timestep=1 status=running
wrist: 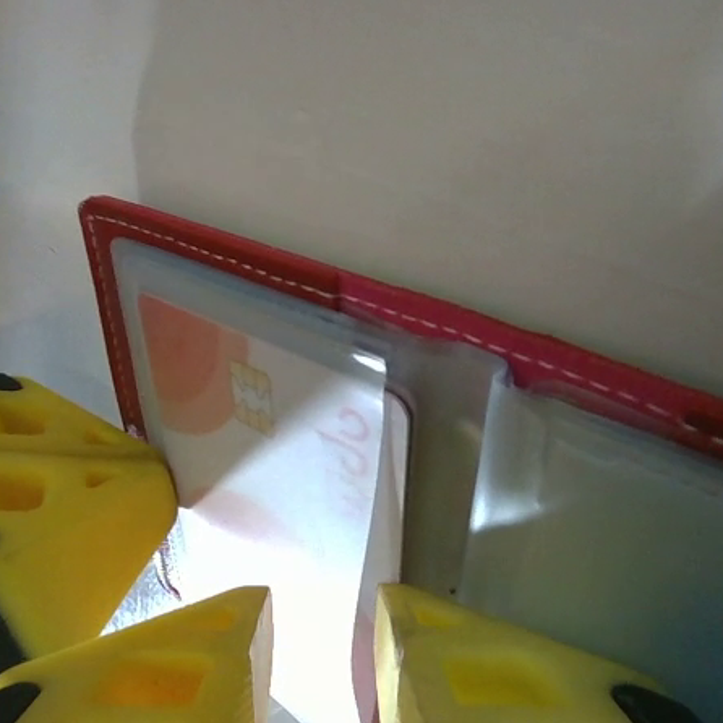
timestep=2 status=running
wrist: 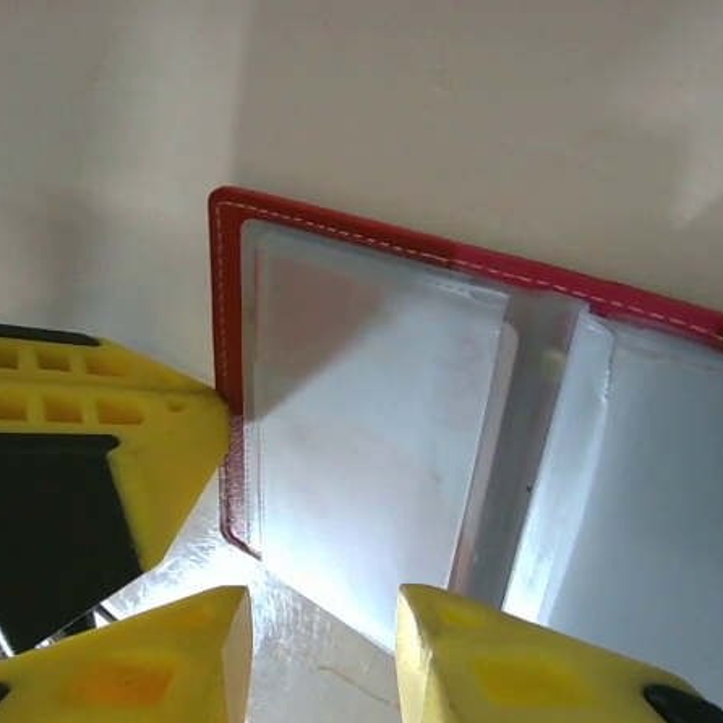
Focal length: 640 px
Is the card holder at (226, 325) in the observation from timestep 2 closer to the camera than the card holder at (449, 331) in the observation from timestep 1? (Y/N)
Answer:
N.
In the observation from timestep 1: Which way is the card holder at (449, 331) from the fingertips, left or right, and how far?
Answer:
1.4 centimetres to the right.
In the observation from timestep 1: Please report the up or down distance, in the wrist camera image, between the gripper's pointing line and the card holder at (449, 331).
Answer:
4.4 centimetres up.
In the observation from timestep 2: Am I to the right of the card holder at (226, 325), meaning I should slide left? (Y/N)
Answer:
Y.
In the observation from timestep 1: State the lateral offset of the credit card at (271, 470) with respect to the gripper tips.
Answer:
0.9 centimetres to the left.
